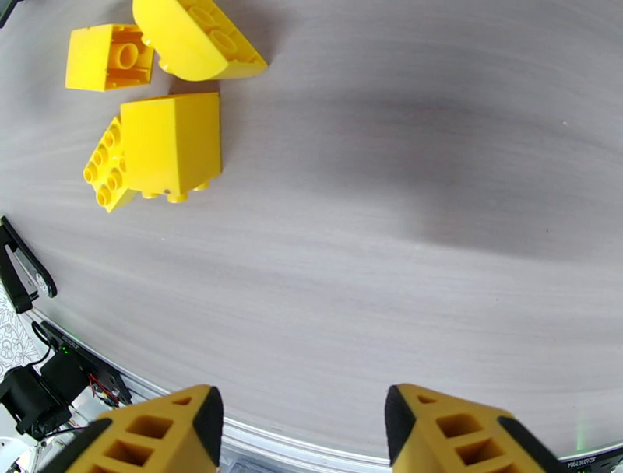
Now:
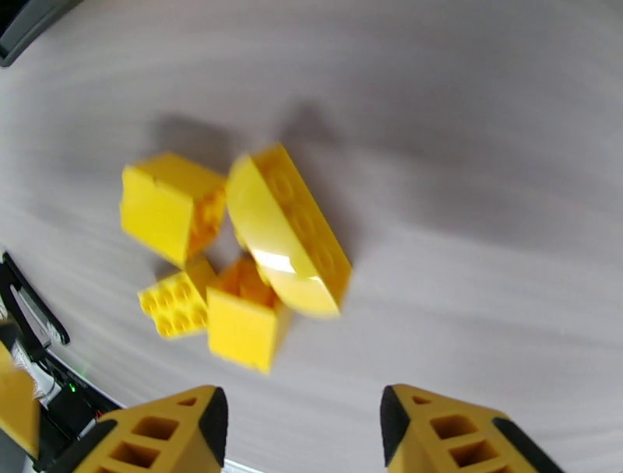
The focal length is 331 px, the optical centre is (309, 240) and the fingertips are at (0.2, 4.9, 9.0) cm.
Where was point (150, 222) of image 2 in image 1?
[84, 66]
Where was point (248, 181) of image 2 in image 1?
out of view
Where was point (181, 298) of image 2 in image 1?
[112, 145]
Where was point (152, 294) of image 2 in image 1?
[91, 158]
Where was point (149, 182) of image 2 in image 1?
[84, 30]
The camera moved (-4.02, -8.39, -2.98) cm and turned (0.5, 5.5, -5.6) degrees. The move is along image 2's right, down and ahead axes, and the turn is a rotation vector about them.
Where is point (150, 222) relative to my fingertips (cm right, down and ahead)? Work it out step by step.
Same point in image 1: (84, 66)
Lens distortion: too large to triangulate
Estimated depth: about 12.6 cm
Right of the camera: about -6.6 cm
Down from the camera: about -0.7 cm
Offset = (right, down, depth) - fingertips = (-6.6, -0.7, 12.6) - (0.2, 4.9, 9.0) = (-6.8, -5.6, 3.6) cm
Between the fingers? no
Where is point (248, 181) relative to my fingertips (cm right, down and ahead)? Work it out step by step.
Same point in image 1: out of view, so can't triangulate
Estimated depth: about 10.6 cm
Right of the camera = (x - centre x) * depth / focal length = (248 - 309) * 10.6 / 331 = -2.0 cm
Down from the camera = (y - centre y) * depth / focal length = (181 - 240) * 10.6 / 331 = -1.9 cm
Offset = (right, down, depth) - fingertips = (-2.0, -1.9, 10.6) - (0.2, 4.9, 9.0) = (-2.2, -6.8, 1.6) cm
Between the fingers? no
